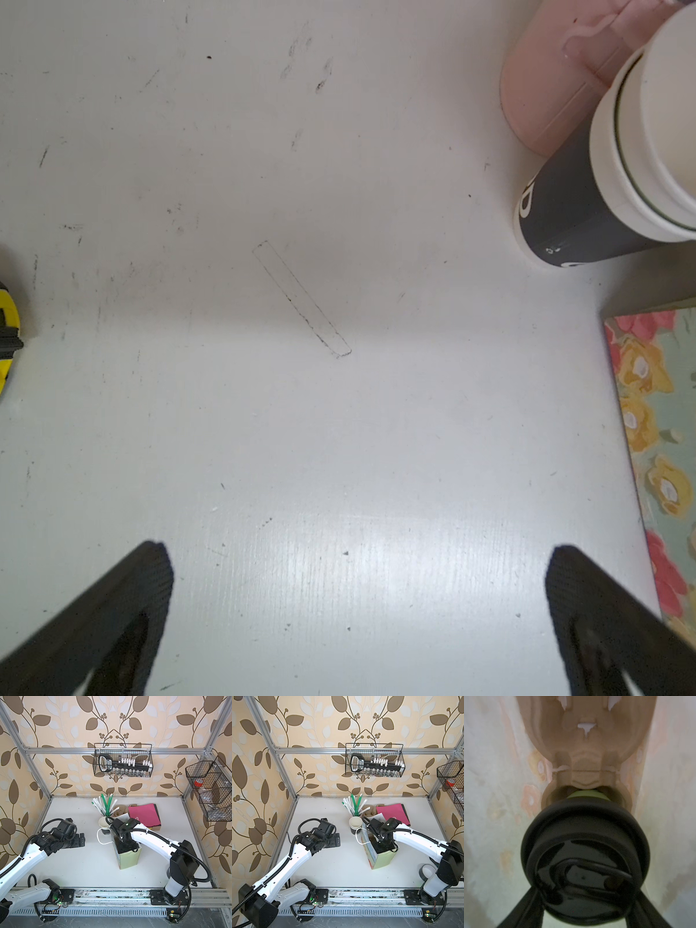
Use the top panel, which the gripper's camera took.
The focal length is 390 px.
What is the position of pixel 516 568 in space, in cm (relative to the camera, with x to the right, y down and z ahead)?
(11.5, 14.1, 26.1)

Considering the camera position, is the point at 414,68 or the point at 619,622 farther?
the point at 414,68

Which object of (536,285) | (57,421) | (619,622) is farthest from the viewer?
(536,285)

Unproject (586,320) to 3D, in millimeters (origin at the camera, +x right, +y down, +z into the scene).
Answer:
(172, -19, 273)

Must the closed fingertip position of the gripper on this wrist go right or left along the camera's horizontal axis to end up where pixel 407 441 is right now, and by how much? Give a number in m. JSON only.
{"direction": "right", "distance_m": 0.038}

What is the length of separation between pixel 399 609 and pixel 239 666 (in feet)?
0.347

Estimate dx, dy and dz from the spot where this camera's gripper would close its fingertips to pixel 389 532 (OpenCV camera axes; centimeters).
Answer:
(2.5, 6.3, 16.2)

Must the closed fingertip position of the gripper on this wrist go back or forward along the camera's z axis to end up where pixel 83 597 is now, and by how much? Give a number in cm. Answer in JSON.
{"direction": "back", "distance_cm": 1.8}

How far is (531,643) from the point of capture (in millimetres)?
259

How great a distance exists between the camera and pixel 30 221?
25.0 cm

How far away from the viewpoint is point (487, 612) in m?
0.258

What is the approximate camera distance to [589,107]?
223 millimetres

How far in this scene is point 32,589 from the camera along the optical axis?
23.9 centimetres

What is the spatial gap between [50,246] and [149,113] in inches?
4.00

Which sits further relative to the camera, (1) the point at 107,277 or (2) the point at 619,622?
(1) the point at 107,277

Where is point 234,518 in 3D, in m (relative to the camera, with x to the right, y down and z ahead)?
(-0.072, 0.102, 0.249)

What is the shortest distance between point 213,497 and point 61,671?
0.194 meters

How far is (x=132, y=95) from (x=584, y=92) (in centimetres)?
28.0

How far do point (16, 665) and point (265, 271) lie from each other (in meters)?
0.218

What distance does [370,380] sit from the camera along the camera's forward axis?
260 millimetres

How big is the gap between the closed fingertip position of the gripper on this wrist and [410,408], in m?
0.172

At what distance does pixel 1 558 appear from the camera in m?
0.238

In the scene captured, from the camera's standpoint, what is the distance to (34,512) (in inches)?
9.49

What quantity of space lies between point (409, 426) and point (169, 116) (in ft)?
0.819

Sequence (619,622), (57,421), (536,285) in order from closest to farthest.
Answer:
(619,622) < (57,421) < (536,285)

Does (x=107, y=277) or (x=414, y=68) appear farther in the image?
(x=414, y=68)

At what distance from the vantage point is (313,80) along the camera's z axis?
26.8cm
